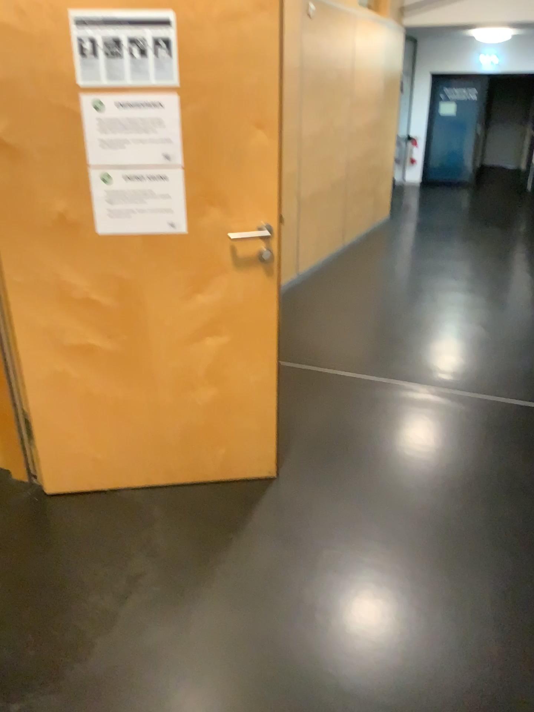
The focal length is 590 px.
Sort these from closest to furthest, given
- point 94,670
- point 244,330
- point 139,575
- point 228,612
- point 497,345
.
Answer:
point 94,670 < point 228,612 < point 139,575 < point 244,330 < point 497,345

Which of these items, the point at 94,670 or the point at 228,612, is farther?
the point at 228,612

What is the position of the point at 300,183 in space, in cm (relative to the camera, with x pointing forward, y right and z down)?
(497, 29, -138)

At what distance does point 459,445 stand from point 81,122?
6.50 ft

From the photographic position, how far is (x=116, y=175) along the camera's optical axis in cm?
189

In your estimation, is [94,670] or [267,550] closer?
[94,670]

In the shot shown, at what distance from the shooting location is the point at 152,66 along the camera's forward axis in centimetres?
177

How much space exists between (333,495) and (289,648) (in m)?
0.71

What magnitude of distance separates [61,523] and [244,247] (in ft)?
3.98

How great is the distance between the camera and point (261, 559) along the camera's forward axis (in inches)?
79.4

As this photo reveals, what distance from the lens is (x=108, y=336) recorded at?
2.13 metres

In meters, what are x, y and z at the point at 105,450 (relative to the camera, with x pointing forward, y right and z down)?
(2.33, -0.63, 0.40)

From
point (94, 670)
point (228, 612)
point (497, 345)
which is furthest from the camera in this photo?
point (497, 345)

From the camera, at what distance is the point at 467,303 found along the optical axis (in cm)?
449

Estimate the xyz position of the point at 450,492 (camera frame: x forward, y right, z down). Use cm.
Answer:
(233, 73, 57)

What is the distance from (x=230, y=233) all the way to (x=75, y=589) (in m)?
1.27

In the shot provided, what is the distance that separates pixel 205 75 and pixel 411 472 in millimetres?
1685

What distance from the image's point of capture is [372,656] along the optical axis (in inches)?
65.7

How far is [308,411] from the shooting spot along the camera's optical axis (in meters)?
2.89

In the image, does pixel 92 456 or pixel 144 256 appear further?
pixel 92 456

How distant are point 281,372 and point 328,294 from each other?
152 cm

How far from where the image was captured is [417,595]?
1.87 m

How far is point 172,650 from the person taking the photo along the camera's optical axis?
1690mm
